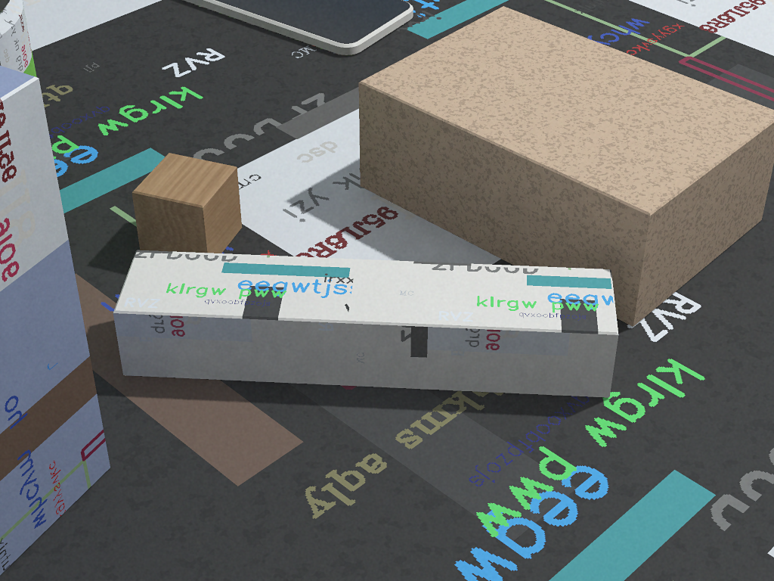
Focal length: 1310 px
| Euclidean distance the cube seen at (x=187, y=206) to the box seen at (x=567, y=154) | 18 centimeters. |
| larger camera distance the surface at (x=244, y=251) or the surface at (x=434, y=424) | The surface at (x=244, y=251). |
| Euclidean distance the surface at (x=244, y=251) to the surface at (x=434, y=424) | 15 centimeters. |
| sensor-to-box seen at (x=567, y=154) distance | 59 centimeters. |
